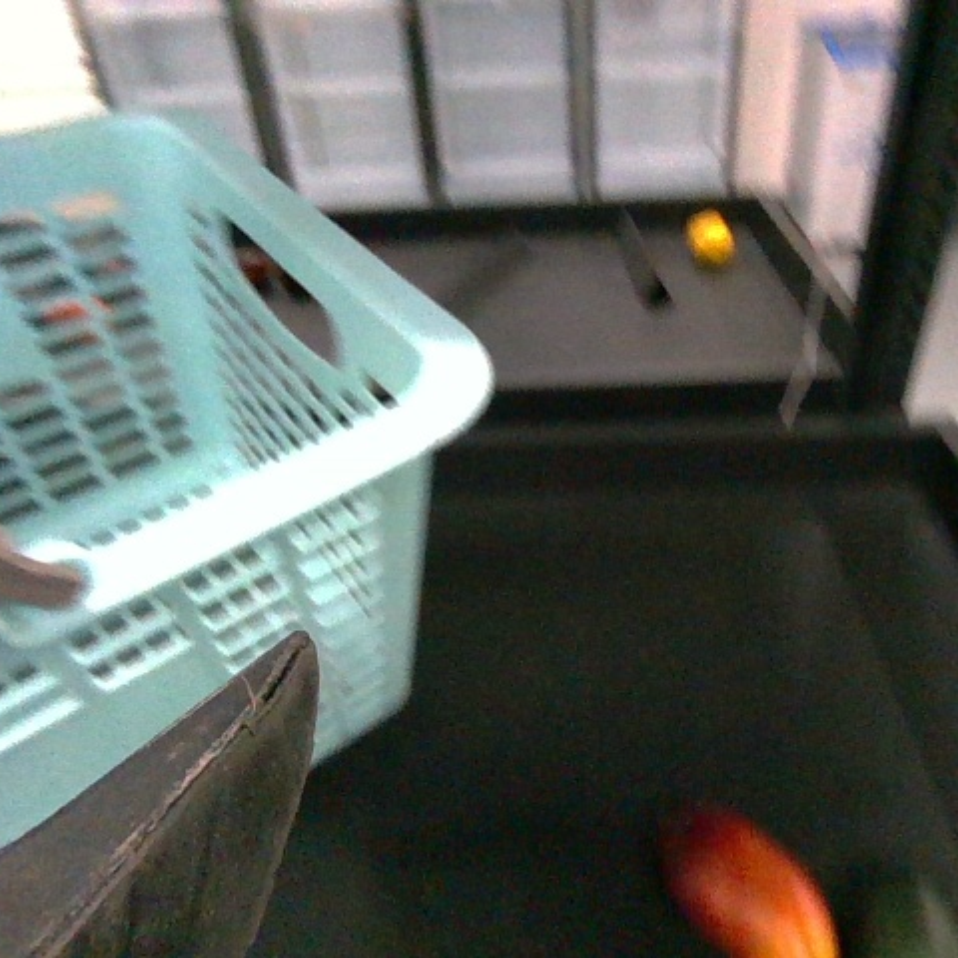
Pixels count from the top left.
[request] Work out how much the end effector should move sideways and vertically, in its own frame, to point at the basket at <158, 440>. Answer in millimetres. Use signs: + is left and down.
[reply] (251, 134)
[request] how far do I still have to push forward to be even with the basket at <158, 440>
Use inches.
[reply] 13
